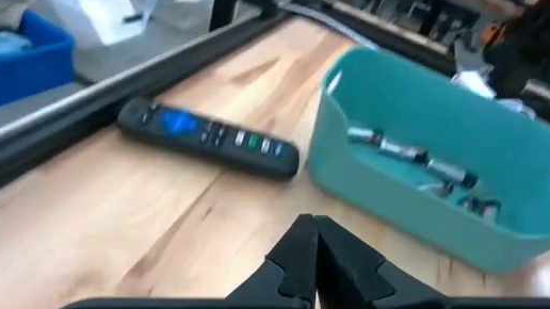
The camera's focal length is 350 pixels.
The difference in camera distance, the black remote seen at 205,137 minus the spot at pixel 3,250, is 0.083 meters.
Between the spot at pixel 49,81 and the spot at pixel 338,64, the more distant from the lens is the spot at pixel 49,81.
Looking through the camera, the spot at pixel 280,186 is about 0.268 meters away.
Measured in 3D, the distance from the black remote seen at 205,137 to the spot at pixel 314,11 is 0.421 meters.
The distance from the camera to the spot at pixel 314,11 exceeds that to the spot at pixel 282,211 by 0.341 meters.
